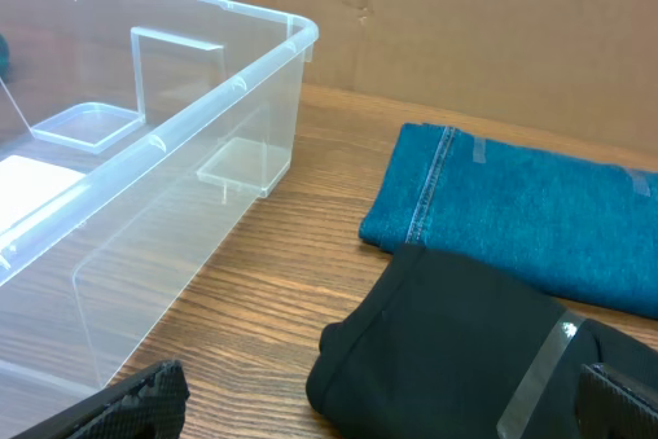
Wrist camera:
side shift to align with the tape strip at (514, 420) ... 6.8 cm right
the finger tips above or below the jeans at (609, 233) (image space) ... below
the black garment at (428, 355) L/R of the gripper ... right
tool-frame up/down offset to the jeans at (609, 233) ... 6.9 cm down
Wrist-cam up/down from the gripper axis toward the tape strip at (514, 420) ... down
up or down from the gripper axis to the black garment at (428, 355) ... down
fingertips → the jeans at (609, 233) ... 30.3 cm
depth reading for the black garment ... 23.4 cm
